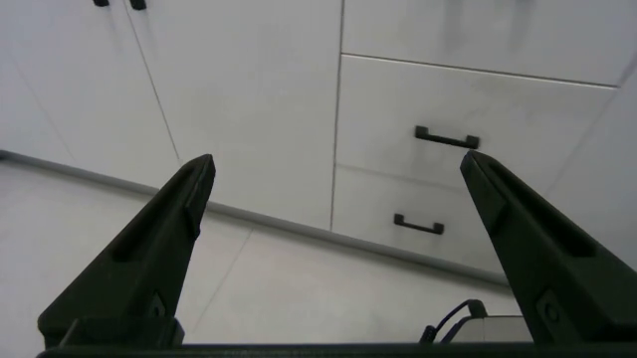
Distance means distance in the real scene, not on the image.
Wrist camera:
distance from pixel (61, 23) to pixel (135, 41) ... 17.6 centimetres
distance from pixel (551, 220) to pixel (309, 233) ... 77.1 centimetres
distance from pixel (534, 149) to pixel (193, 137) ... 63.9 centimetres
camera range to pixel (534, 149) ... 49.9 centimetres
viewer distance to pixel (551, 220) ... 9.1 centimetres
